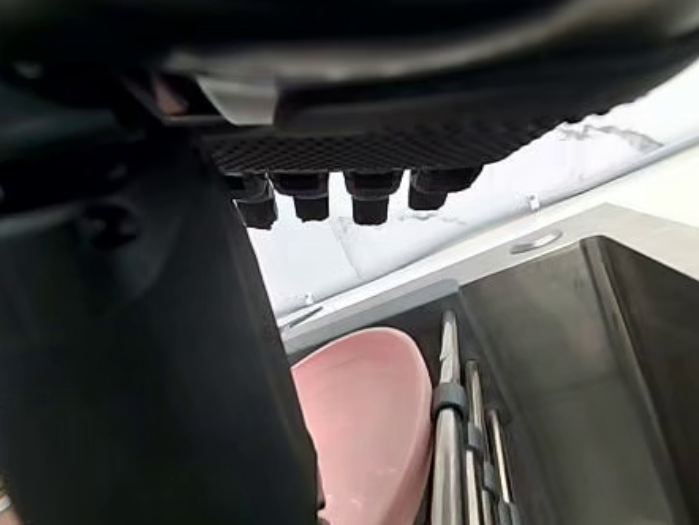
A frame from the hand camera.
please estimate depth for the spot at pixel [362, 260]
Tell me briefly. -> The distance from the camera to the spot at pixel [362, 260] is 16.6 inches.
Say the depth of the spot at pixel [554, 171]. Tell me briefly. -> The distance from the camera to the spot at pixel [554, 171] is 14.7 inches.
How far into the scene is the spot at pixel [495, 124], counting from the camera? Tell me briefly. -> The estimated depth of the spot at pixel [495, 124] from the camera is 2.6 inches.
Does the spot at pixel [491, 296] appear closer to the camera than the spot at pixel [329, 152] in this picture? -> no
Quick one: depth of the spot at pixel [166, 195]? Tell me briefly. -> The depth of the spot at pixel [166, 195] is 2.1 inches.
